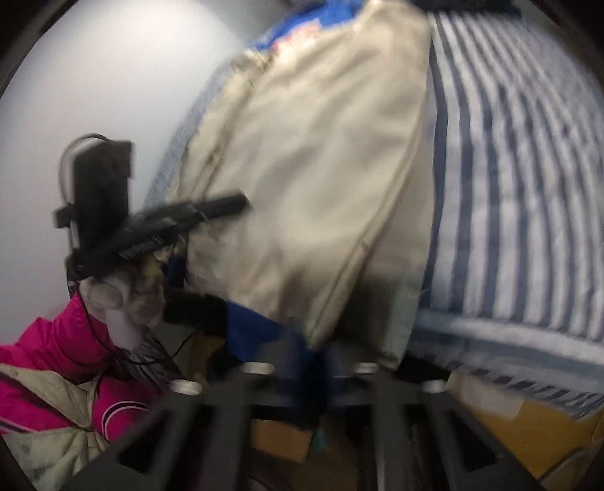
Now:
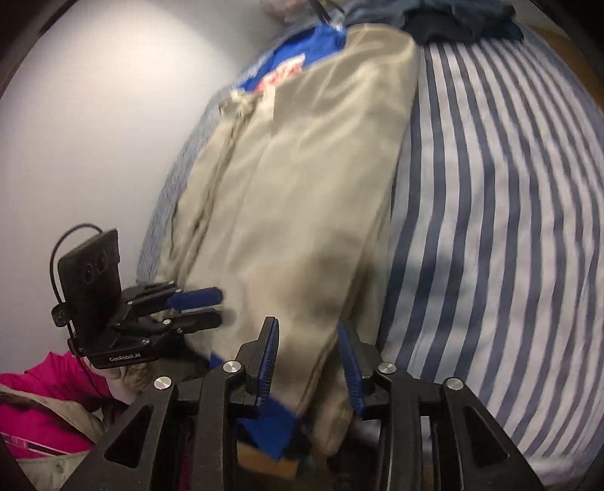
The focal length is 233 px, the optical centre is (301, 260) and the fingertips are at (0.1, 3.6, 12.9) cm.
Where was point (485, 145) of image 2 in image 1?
[494, 75]
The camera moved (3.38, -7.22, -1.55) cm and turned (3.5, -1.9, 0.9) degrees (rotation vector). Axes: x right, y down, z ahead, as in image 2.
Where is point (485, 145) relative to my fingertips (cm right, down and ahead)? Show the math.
Same point in image 1: (494, 75)
Lens distortion: too large to triangulate
Depth: about 12.5 cm
Right of the camera: about 14.7 cm
Down from the camera: about -9.1 cm
From the fingertips = (right, down, depth) - fingertips = (14.7, -9.1, 12.5) - (0.1, 3.6, 12.9) = (14.6, -12.7, -0.4) cm
Between the fingers? no
